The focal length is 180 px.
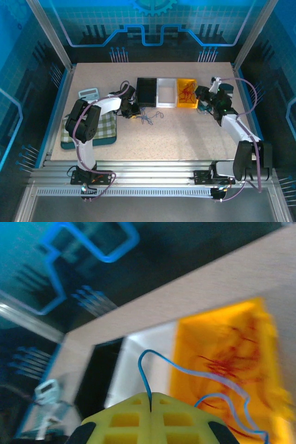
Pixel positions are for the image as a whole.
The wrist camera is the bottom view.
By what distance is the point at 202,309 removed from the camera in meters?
0.380

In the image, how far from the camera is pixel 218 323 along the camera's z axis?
26.1 centimetres

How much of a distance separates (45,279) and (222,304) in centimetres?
55.4

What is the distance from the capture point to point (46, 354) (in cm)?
85.2

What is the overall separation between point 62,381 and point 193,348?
0.540 m

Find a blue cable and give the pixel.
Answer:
(139, 363)

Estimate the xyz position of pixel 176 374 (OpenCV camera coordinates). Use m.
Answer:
(0.037, 0.052, 0.239)

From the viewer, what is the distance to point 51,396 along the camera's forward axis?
0.583 m

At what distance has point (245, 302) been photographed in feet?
0.749

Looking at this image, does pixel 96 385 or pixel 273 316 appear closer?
pixel 273 316

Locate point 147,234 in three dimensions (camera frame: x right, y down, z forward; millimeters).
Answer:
(-2, -229, 409)

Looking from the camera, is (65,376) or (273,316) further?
(65,376)

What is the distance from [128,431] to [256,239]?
1.491 feet

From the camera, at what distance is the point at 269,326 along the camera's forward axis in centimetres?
19.6

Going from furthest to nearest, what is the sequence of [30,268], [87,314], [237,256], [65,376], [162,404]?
[87,314]
[65,376]
[30,268]
[237,256]
[162,404]

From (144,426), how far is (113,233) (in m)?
0.458

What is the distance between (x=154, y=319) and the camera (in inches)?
18.49

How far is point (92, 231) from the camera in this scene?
16.80 inches
